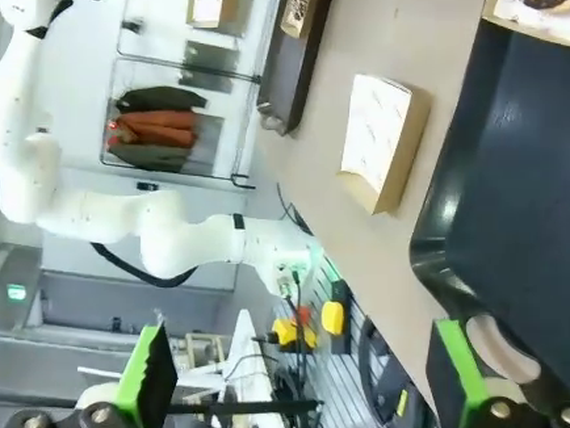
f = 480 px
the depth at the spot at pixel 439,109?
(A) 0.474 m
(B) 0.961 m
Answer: (A)
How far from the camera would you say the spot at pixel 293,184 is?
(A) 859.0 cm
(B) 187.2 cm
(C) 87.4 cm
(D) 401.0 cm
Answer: (C)
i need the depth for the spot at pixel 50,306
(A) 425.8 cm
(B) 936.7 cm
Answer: (A)
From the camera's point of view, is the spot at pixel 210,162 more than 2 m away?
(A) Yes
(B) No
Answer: (A)
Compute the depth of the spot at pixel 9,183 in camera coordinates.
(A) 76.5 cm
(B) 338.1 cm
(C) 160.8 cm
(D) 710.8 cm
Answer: (A)
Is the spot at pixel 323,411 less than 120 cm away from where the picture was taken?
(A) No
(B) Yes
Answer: (B)
